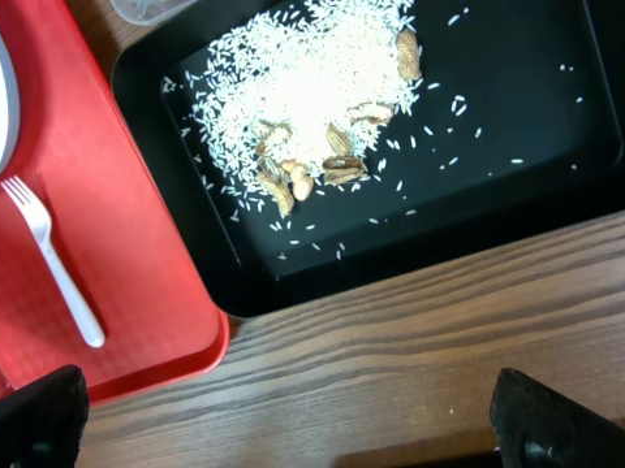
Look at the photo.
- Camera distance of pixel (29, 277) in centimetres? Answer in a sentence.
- Pixel (29, 277) sits about 36.4 centimetres away.
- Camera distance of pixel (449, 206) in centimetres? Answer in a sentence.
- Pixel (449, 206) sits about 26.8 centimetres away.
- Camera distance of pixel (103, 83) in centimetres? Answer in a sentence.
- Pixel (103, 83) sits about 28.4 centimetres away.
